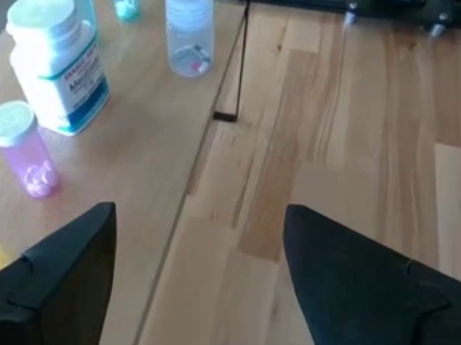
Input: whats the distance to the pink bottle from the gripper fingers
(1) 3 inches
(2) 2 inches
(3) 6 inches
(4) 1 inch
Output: (3)
